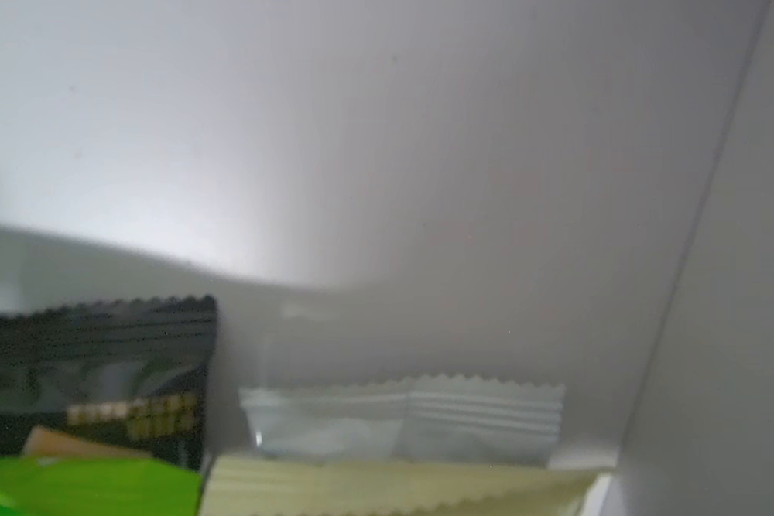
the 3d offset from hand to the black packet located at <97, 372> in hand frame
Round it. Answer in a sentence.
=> Measured from the fingertips in the gripper frame, the black packet located at <97, 372> lies 5cm left, 3cm up and 0cm forward.
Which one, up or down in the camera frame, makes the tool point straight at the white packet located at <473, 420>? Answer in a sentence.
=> From the wrist cam's viewpoint, getting the tool on the white packet located at <473, 420> means going up.
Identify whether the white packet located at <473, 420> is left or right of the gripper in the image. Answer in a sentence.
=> Horizontally, the white packet located at <473, 420> is offset from the gripper to the right.
